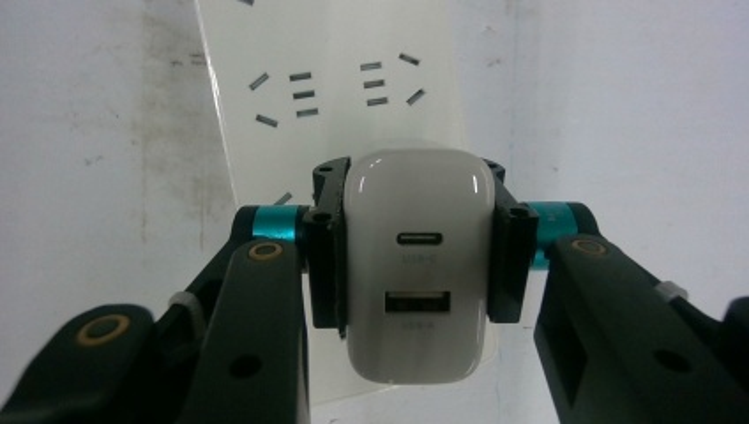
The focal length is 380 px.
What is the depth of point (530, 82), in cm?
17.5
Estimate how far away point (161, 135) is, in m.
0.157
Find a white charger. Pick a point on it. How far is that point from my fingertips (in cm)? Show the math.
Where the fingertips would meet: at (404, 241), depth ~ 11.2 cm
White charger: at (419, 189), depth ~ 9.0 cm
Forward = object depth - fingertip depth = 9.0 - 11.2 = -2.2 cm
Right of the fingertips ~ 0.2 cm
Down from the fingertips ~ -1.4 cm
Total distance = sqrt(forward**2 + right**2 + down**2) = sqrt((-2.2)**2 + 0.2**2 + (-1.4)**2) = 2.6 cm
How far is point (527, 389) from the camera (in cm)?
18.4
